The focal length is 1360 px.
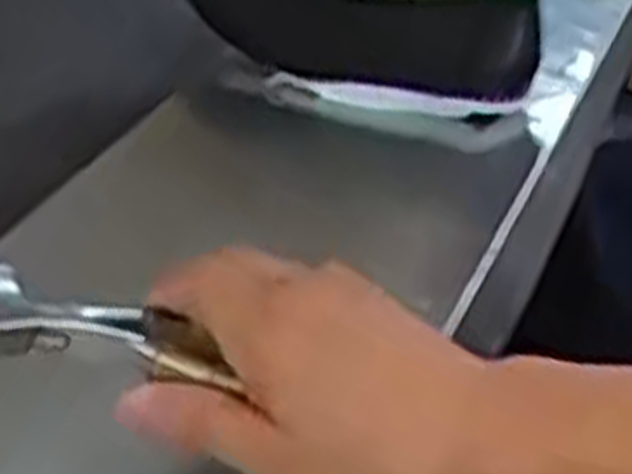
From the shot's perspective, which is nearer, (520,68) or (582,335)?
(520,68)

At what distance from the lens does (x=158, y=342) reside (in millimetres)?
485

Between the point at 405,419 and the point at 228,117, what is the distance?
0.432 meters

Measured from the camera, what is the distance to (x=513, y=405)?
437mm

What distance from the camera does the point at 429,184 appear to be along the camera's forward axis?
79.0 cm

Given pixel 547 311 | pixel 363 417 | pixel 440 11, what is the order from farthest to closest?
pixel 547 311
pixel 440 11
pixel 363 417

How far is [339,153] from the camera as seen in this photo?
80.8cm

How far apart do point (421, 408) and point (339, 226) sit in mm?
403

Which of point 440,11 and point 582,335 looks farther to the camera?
point 582,335

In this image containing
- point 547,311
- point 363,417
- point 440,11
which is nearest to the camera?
point 363,417

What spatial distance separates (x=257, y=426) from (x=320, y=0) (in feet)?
1.277

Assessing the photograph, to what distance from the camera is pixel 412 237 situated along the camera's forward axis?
0.812m

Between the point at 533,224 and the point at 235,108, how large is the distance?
37.0 cm

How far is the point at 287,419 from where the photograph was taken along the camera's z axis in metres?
0.448

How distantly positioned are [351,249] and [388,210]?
0.042m

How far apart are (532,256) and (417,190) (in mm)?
376

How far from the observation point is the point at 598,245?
3.094 ft

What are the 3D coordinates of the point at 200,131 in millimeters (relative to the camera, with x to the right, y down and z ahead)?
(-72, -66, 857)

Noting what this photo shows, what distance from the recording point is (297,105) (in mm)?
808

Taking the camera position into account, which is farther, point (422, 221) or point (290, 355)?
point (422, 221)

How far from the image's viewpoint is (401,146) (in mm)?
787

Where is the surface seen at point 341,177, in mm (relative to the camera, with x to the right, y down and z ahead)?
(15, -36, 820)

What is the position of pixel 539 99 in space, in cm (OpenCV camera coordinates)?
(15.4, -9.5, 93.9)
